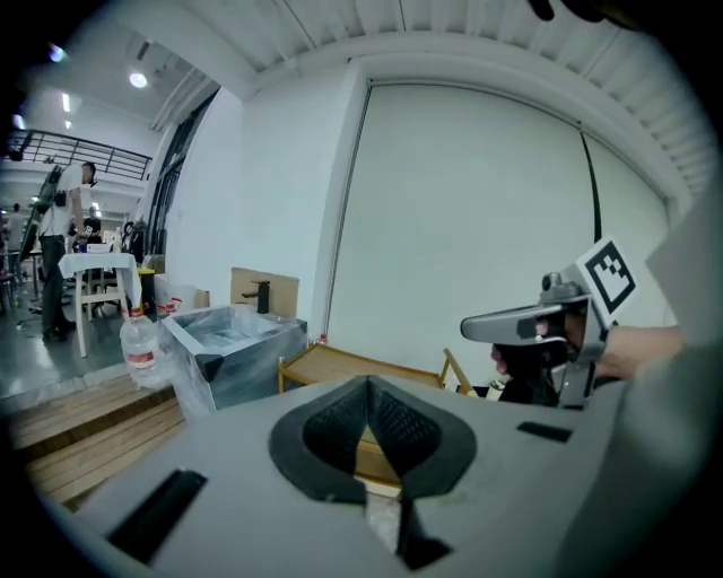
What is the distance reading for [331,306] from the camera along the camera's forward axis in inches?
39.90

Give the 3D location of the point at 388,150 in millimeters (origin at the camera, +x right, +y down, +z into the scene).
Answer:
(161, -858, 881)

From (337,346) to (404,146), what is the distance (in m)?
1.319

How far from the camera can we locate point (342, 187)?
920 mm

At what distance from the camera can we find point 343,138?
795mm

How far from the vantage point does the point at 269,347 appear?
23.06 inches

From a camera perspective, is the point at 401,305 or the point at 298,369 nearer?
the point at 298,369

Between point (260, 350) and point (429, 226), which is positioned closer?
point (260, 350)

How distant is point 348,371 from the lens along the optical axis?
2.289 ft

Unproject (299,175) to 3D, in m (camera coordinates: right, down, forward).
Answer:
(-0.357, -0.648, 0.838)

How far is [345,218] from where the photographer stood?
3.185ft

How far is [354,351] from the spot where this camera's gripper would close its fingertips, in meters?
0.946

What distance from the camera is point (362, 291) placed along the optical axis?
967 mm

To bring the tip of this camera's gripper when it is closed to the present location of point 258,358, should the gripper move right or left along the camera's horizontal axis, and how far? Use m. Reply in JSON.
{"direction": "left", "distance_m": 0.384}

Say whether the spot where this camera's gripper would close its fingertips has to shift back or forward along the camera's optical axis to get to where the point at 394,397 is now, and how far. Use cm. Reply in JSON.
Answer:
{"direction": "back", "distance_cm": 3.3}

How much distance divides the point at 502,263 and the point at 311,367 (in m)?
1.094

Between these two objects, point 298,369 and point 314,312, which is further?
point 314,312

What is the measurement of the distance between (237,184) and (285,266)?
86.5 cm

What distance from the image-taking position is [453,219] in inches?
32.41

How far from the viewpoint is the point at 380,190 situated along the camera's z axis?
910 millimetres

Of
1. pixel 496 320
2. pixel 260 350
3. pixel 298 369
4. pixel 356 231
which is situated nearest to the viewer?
pixel 496 320

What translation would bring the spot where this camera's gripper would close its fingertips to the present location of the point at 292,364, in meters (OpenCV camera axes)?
(-0.309, 0.273, 0.555)

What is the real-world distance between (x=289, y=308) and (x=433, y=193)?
40.33 inches

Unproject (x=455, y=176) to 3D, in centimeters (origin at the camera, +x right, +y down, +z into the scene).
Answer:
(53.5, -64.0, 79.7)

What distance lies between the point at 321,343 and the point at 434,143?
136.8 cm

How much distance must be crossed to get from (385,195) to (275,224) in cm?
66.7

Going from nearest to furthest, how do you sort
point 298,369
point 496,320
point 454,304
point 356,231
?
1. point 496,320
2. point 298,369
3. point 454,304
4. point 356,231
